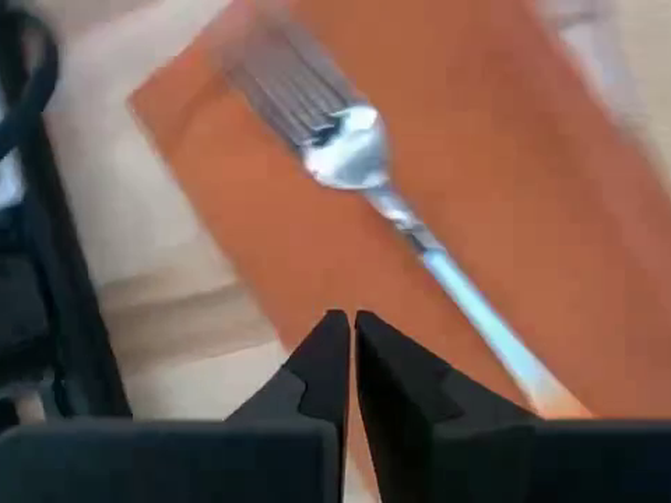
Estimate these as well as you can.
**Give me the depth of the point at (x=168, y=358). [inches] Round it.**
It's about 7 in away.

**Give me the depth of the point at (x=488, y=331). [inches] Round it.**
It's about 6 in away.

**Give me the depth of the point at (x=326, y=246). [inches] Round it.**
It's about 7 in away.

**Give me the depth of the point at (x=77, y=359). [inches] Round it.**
It's about 6 in away.

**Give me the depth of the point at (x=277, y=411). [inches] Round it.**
It's about 2 in away.

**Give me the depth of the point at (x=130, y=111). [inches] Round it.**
It's about 7 in away.

